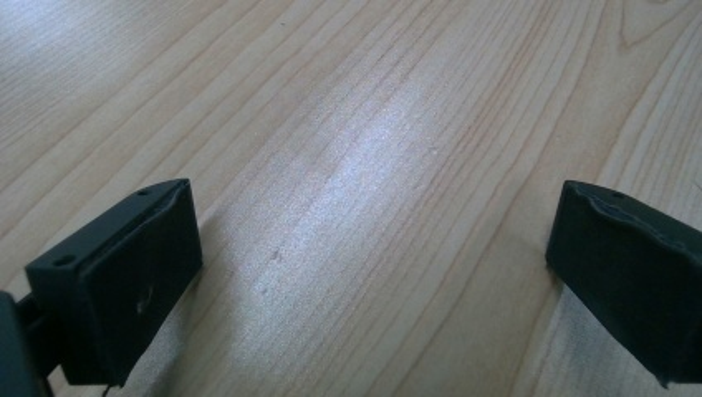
From the viewpoint of this shot, is the bare wooden table at x=371, y=149 under 5 centimeters away? Yes or no?
Answer:
No.
How far are the bare wooden table at x=371, y=149 and the surface at x=441, y=313 from each other? Give it in centimeters.
Answer:
Just about 5.1 centimeters.
Looking at this photo, what's the depth of the surface at x=567, y=209? Give it in centimeters.
Answer:
Estimated at 8.0 centimeters.
How far into the scene is the surface at x=441, y=313, counting from the camera? Give it in centimeters.
Answer:
Maybe 9.2 centimeters.
Looking at this photo, is the surface at x=658, y=58 or the surface at x=388, y=374 farther from where the picture was taken?
Answer:
The surface at x=658, y=58 is deeper.
the surface at x=343, y=22 vs the surface at x=375, y=364, which is further away
Answer:
That's the surface at x=343, y=22.
